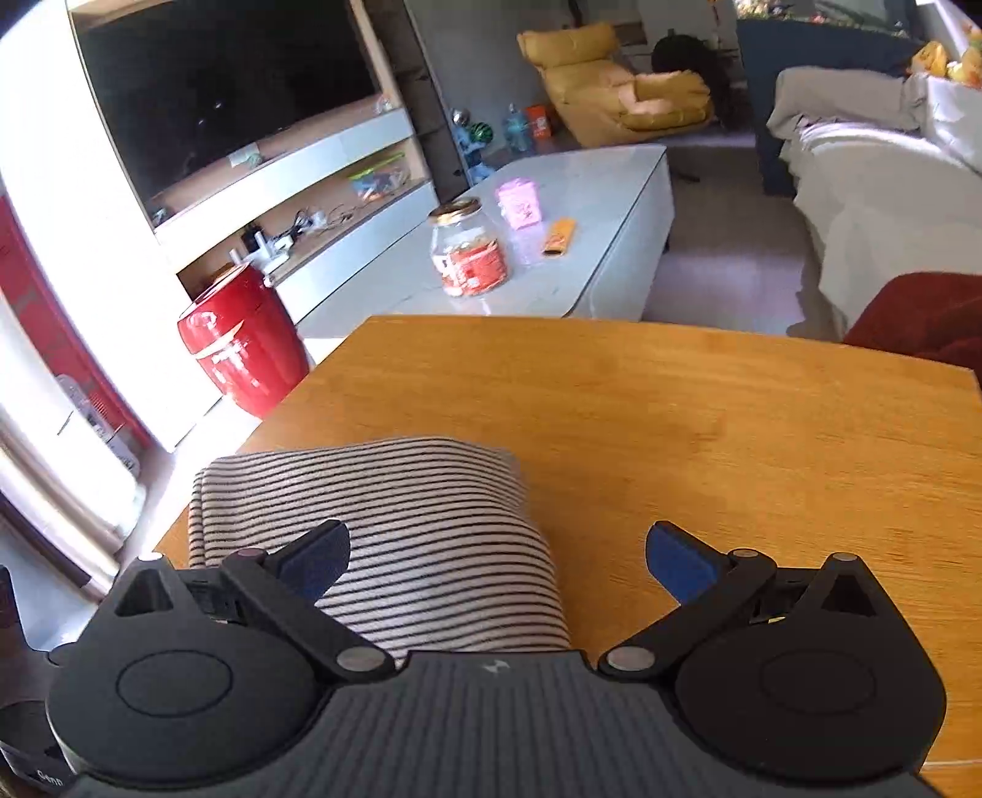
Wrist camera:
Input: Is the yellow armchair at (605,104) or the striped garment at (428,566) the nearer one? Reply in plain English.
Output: The striped garment is in front.
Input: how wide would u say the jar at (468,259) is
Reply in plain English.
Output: About 107 millimeters, judging by the image.
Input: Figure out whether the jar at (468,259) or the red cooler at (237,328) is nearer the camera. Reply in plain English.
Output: The closer one is the jar.
